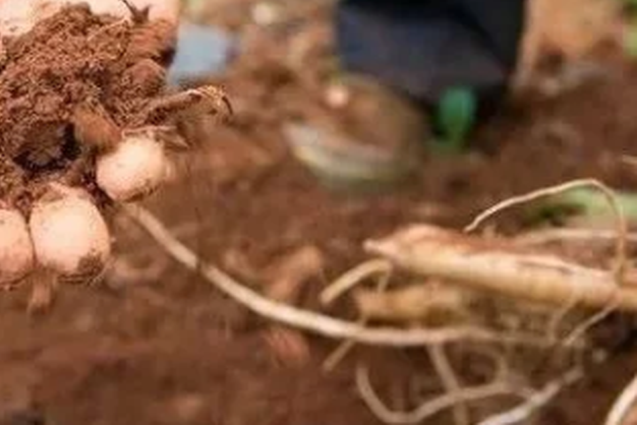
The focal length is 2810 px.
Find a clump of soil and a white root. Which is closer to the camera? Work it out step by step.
Clump of soil: at (3, 120), depth ≈ 83.4 cm
White root: at (316, 318), depth ≈ 99.7 cm
Comparison: 83.4 < 99.7
Answer: clump of soil
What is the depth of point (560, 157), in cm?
121.1
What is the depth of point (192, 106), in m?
0.84
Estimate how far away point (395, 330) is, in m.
1.00
